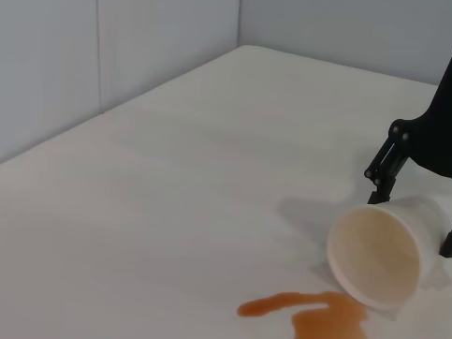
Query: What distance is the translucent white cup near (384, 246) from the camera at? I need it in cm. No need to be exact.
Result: 41
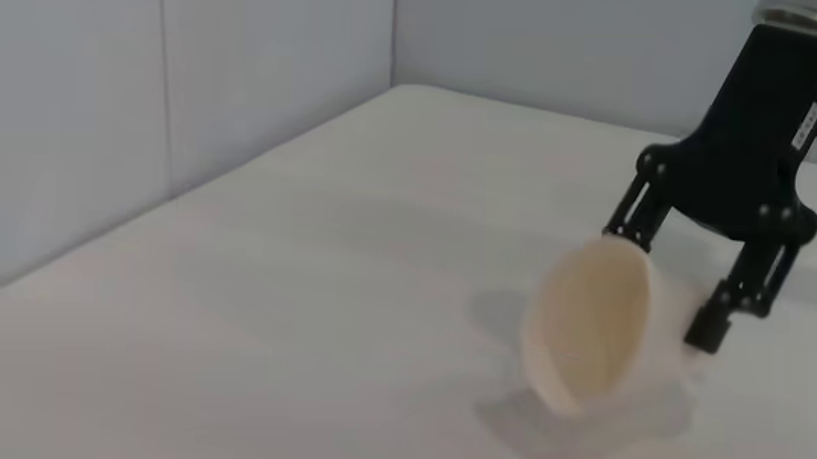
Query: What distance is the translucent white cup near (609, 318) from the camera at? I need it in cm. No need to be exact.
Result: 42
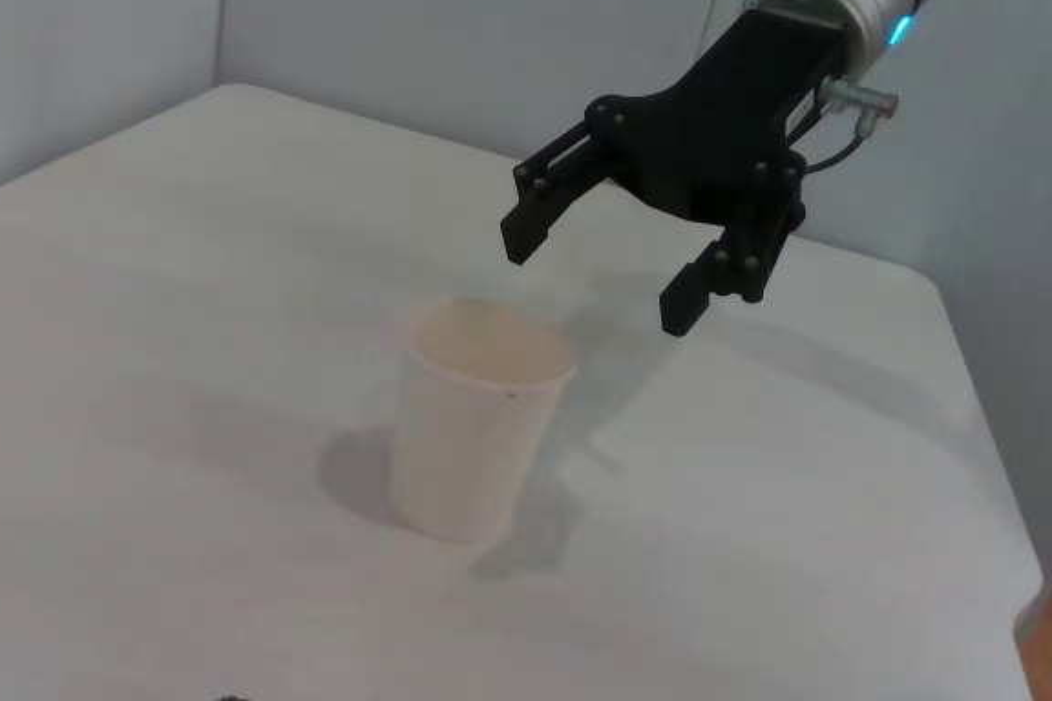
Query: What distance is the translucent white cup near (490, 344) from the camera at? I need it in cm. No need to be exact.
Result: 47
